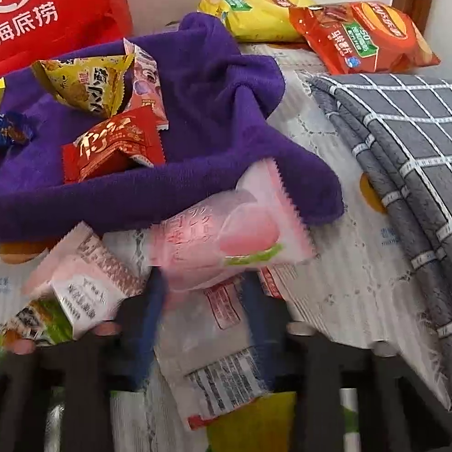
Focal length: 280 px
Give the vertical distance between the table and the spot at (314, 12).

0.054 metres

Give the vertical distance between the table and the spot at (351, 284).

0.000 metres

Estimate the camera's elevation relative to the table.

0.135 metres

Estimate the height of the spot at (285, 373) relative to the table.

0.055 metres

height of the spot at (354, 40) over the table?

0.038 metres

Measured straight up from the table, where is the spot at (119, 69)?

0.032 metres

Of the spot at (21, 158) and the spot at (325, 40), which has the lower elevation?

the spot at (21, 158)

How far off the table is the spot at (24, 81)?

0.025 metres

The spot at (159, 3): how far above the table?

0.035 metres

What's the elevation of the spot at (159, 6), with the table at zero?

0.030 metres

